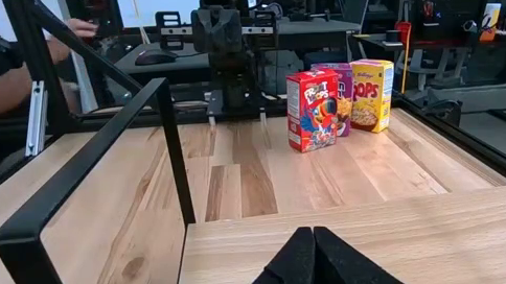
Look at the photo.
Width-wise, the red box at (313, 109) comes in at 0.09 m.
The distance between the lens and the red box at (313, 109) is 0.55 m.
